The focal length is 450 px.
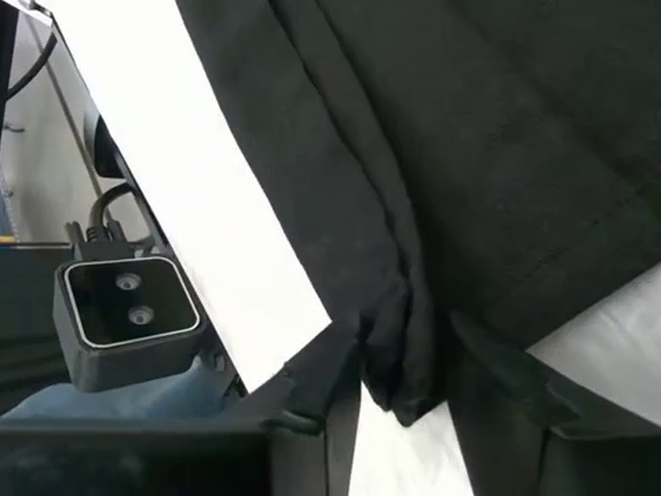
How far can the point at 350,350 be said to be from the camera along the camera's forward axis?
0.265 feet

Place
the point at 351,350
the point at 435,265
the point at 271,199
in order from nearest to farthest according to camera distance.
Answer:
1. the point at 351,350
2. the point at 435,265
3. the point at 271,199

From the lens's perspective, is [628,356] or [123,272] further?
[123,272]

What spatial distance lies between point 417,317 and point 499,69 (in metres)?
0.062

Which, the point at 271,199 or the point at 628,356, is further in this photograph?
the point at 271,199

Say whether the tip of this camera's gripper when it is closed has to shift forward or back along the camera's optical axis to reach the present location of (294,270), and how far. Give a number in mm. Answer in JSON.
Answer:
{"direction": "forward", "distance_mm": 44}

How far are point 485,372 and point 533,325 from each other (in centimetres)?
2.9

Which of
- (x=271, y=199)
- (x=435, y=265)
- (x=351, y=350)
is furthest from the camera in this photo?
(x=271, y=199)

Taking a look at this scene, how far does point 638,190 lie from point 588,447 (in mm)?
57

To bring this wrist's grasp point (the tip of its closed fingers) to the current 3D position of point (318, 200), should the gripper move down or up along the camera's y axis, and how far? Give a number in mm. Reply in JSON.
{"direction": "up", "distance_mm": 34}

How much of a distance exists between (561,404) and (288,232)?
10.7cm

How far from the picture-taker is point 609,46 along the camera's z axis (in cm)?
8.4

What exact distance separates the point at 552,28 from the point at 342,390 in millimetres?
86

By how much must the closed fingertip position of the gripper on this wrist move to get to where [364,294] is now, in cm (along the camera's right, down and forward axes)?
(-0.9, -0.6, 1.8)

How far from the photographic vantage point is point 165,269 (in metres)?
0.206

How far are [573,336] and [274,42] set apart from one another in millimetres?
128

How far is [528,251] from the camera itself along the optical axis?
0.096 m

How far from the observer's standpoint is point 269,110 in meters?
0.154

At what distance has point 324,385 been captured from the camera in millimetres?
67

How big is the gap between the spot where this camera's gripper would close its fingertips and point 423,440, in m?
0.036

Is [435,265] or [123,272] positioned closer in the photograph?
[435,265]

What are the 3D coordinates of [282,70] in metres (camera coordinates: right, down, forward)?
(-0.015, -0.059, 0.149)

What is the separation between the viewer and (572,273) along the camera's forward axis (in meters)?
0.090

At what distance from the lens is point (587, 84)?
8.7 cm

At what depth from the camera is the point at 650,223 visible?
0.265 feet

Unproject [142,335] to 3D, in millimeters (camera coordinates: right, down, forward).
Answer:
(-75, 35, 183)

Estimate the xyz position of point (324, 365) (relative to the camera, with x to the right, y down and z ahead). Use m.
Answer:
(-0.001, 0.019, 0.074)
